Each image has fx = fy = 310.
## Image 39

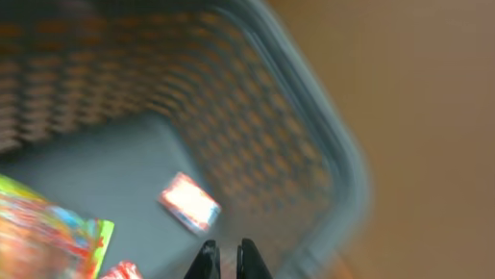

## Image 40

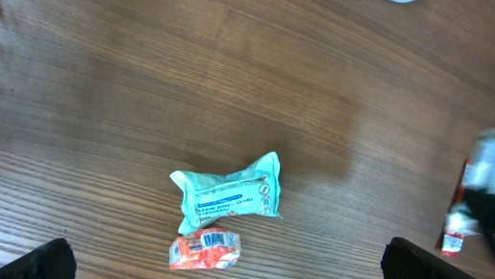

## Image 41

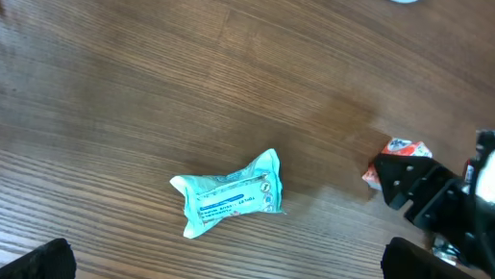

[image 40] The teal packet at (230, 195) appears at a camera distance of 33 centimetres.
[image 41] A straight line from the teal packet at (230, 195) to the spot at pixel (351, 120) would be 20 centimetres long.
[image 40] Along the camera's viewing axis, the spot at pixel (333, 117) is 42 centimetres out.
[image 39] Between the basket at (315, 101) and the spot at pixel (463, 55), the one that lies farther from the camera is the spot at pixel (463, 55).
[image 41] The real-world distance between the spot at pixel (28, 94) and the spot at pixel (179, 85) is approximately 15 centimetres.
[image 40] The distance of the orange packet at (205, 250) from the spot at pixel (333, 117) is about 23 centimetres.
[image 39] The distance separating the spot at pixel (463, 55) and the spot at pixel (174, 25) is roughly 40 centimetres.
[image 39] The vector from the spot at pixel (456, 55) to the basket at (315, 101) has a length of 27 centimetres.
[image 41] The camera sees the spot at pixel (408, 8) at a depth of 43 centimetres.
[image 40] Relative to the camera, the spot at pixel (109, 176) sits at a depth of 33 centimetres.
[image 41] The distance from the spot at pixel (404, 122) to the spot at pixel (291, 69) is 19 centimetres.
